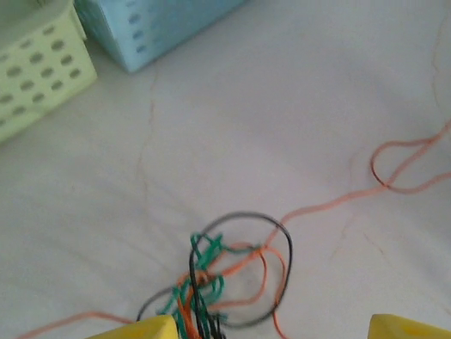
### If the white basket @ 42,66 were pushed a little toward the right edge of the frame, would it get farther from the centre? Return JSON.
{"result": "no"}

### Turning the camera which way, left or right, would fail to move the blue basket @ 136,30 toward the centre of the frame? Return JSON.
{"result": "right"}

